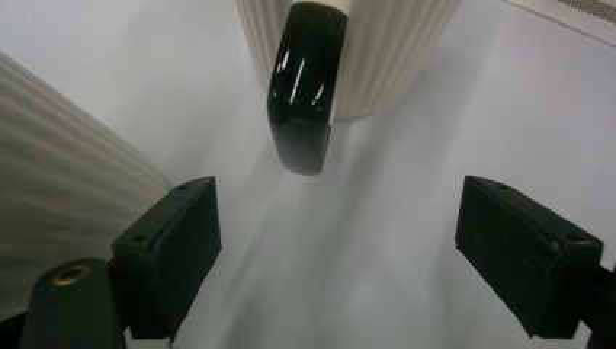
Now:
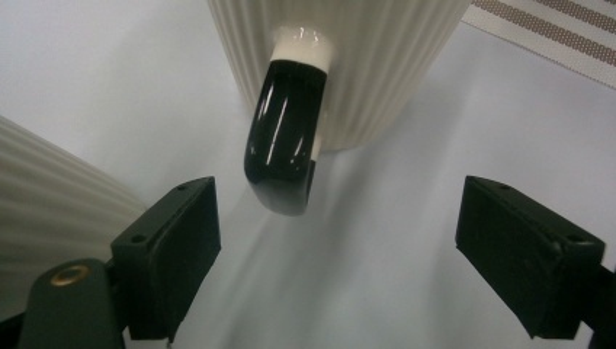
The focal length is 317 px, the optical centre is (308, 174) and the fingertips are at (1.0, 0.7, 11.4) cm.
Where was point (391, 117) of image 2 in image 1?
[406, 82]
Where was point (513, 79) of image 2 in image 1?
[534, 48]
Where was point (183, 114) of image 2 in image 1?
[198, 84]
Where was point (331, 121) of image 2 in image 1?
[347, 84]
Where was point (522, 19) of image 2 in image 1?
out of view
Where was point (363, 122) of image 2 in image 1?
[378, 88]
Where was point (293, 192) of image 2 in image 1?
[314, 135]
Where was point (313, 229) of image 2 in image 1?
[322, 215]
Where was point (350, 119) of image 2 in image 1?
[365, 84]
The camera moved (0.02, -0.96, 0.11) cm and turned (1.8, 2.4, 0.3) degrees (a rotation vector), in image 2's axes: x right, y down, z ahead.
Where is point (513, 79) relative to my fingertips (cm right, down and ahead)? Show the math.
Same point in image 1: (534, 48)
Lens distortion: small
Corrected for the turn = (534, 48) rotated by (-1.8, -2.4, -0.3) degrees = (511, 62)
Shift in y = 62 - 79 = -17 px
Pixels from centre = 62 - 174 = -112 px
Depth = (focal length * move down - pixels from centre * move ahead) / shift = (317 * (-0.96) - (-112) * 0.11) / (-17) = (-304.32 - (-12.32)) / (-17) = -292 / (-17) = 17.2 cm
Right of the camera ~ 11.3 cm
Down from the camera ~ -5.3 cm
From the fingertips = (right, down, depth) - fingertips = (11.3, -5.3, 17.2) - (1.0, 0.7, 11.4) = (10.3, -6.0, 5.8) cm
Is that point where the fingertips would close? no
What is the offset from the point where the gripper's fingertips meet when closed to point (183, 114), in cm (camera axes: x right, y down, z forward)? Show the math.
Same point in image 1: (198, 84)
Lens distortion: small
Corrected for the turn = (198, 84) rotated by (-1.8, -2.4, -0.3) degrees = (183, 94)
Shift in y = 94 - 114 = -20 px
Pixels from centre = 94 - 174 = -80 px
Depth = (focal length * move down - pixels from centre * move ahead) / shift = (317 * (-0.96) - (-80) * 0.11) / (-20) = (-304.32 - (-8.8)) / (-20) = -295.52 / (-20) = 14.8 cm
Right of the camera = (x - centre x) * depth / focal length = (183 - 308) * 14.8 / 317 = -5.8 cm
Down from the camera = (y - centre y) * depth / focal length = (114 - 174) * 14.8 / 317 = -2.8 cm
From the fingertips = (right, down, depth) - fingertips = (-5.8, -2.8, 14.8) - (1.0, 0.7, 11.4) = (-6.8, -3.5, 3.4) cm
Is that point where the fingertips would close? no
